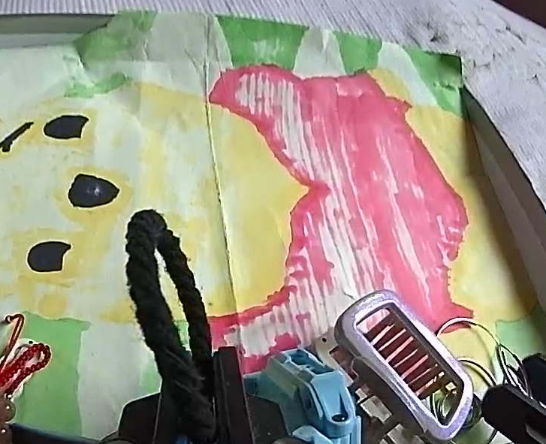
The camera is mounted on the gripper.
Q: Depth estimate for the spot at pixel 95,114, please.
1) 8.9 inches
2) 4.2 inches
A: 1)
Q: Say whether the spot at pixel 291,2 sits closer to the lens than the spot at pixel 215,361 does.
1) No
2) Yes
A: 1)
Q: Along the viewing direction, how far away is the spot at pixel 241,308?
1) 5.1 inches
2) 7.2 inches
3) 3.6 inches
4) 2.6 inches
A: 2)
